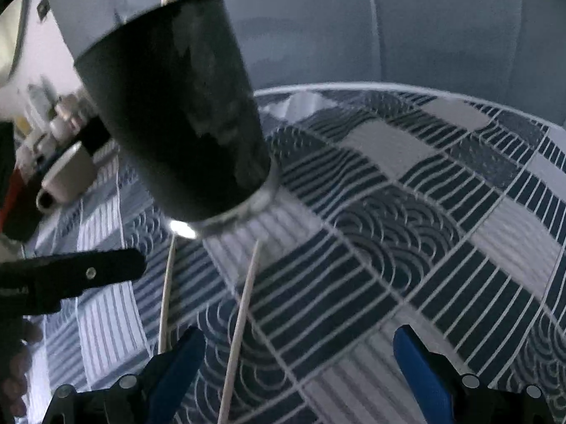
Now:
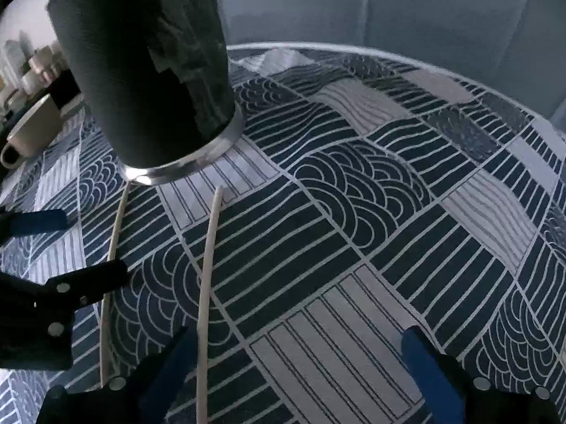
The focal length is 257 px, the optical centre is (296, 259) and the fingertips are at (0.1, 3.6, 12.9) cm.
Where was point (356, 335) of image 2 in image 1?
[397, 373]
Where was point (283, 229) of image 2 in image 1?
[328, 280]
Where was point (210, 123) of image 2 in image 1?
[250, 179]
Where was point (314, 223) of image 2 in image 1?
[355, 272]
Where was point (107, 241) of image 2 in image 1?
[159, 294]
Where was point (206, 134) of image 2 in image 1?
[246, 188]
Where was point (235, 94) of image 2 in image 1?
[268, 146]
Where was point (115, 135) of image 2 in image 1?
[158, 192]
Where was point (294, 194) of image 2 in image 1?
[335, 246]
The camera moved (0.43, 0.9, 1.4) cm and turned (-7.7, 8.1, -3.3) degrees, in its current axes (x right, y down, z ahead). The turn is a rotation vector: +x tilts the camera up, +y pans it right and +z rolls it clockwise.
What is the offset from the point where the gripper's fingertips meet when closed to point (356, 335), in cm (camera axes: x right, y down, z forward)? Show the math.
Match in image 1: (397, 373)
Lens distortion: too large to triangulate
Estimated depth ≈ 11.5 cm
Right of the camera ≈ 2.9 cm
Down from the camera ≈ 3.6 cm
From the fingertips = (right, down, depth) - fingertips = (2.9, 3.6, 11.5) - (0.1, 3.6, 12.9) = (2.8, 0.0, -1.4) cm
Is that point where the fingertips would close? maybe
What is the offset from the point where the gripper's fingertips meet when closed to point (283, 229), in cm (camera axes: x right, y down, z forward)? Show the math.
Match in image 1: (328, 280)
Lens distortion: small
Corrected for the turn = (328, 280) rotated by (7.7, -8.1, 3.3) degrees = (291, 246)
Parallax in y = 246 - 229 = 17 px
Pixels from centre = 246 - 259 = -13 px
Depth = (focal length · move down - pixels from centre · move ahead) / parallax = (257 · 0.9 - (-13) · 1.4) / 17 = (231.3 - (-18.2)) / 17 = 249.5 / 17 = 14.7 cm
Right of the camera = (x - centre x) · depth / focal length = (283 - 296) · 14.7 / 257 = -0.7 cm
Down from the camera = (y - centre y) · depth / focal length = (229 - 259) · 14.7 / 257 = -1.7 cm
From the fingertips = (right, down, depth) - fingertips = (-0.7, -1.7, 14.7) - (0.1, 3.6, 12.9) = (-0.8, -5.3, 1.8) cm
Is that point where the fingertips would close? no
